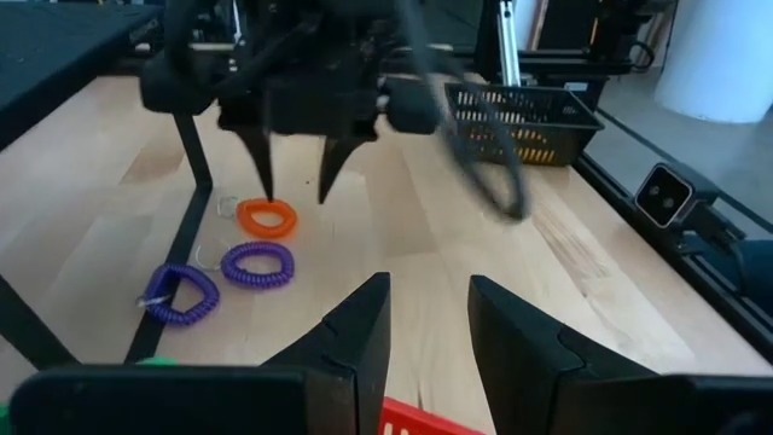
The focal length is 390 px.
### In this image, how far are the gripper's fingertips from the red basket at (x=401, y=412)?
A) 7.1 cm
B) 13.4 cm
A

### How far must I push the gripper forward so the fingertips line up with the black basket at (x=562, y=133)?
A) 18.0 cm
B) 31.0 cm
B

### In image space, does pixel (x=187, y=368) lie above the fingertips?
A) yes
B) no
B

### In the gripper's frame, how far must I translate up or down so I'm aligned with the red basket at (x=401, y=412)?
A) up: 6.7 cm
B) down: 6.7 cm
B

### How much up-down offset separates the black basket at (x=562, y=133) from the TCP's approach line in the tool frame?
Up: 0.4 cm

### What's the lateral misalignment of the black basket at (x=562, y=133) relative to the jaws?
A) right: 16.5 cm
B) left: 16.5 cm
A

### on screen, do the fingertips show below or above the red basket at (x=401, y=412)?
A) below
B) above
B

